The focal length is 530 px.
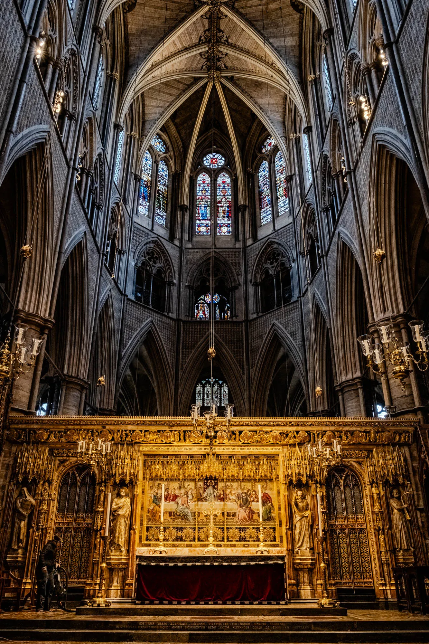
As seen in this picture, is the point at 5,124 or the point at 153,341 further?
the point at 153,341

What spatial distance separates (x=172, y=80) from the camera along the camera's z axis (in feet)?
92.9

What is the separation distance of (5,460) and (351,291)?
41.2 feet

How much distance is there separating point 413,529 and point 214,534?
433 centimetres

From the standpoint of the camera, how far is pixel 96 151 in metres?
20.5

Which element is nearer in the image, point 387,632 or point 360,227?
point 387,632

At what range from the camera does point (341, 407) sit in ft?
61.4

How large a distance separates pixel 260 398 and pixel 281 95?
52.7ft

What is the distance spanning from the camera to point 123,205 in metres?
25.1

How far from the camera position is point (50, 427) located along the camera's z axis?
12.2 meters

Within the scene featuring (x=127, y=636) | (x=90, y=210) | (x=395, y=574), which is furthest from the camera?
(x=90, y=210)

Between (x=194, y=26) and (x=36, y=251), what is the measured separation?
56.3ft

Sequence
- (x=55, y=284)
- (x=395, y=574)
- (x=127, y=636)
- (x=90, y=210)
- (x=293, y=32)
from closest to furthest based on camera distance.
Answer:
(x=127, y=636) → (x=395, y=574) → (x=55, y=284) → (x=90, y=210) → (x=293, y=32)

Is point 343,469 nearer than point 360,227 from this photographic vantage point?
Yes

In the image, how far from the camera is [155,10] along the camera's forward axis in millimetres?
25047

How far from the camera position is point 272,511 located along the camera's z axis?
12062 millimetres

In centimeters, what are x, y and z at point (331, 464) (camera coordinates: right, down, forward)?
(253, 306, 1146)

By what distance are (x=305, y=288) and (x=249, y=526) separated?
13.8 m

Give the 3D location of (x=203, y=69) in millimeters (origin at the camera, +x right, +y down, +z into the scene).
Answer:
(-593, -13281, 28000)

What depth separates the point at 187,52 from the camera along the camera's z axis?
26.5 meters

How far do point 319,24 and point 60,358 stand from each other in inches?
704

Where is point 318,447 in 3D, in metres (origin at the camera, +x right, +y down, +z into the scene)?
(2.28, 2.76, 11.71)

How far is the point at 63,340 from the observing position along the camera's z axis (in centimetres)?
1875
